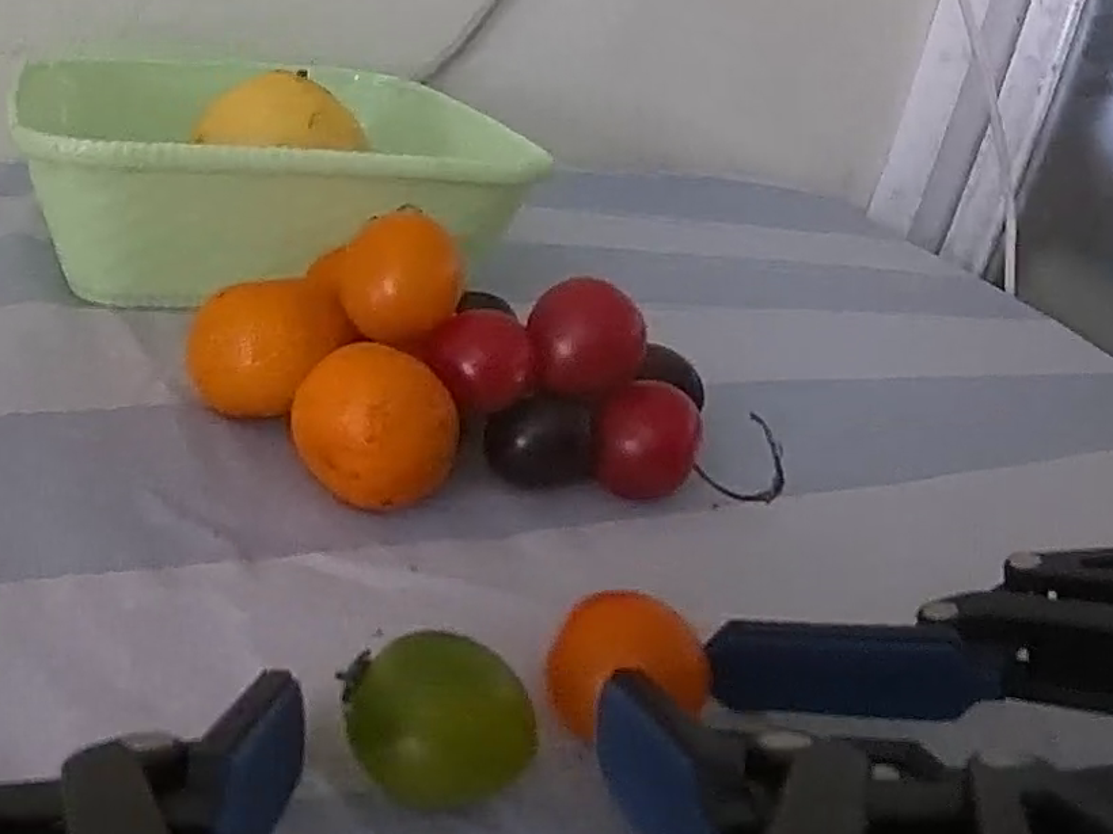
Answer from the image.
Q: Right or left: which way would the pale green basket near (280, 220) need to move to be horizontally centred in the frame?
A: Right.
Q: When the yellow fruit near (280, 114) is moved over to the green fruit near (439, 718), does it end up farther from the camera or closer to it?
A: Closer.
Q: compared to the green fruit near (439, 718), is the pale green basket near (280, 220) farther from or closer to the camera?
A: Farther.
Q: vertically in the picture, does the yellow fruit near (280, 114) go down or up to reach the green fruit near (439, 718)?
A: Down.
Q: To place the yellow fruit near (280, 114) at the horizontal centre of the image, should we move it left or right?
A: Right.
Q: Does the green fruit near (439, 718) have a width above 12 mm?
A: Yes.
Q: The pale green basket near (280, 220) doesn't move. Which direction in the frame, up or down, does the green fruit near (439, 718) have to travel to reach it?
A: Up.
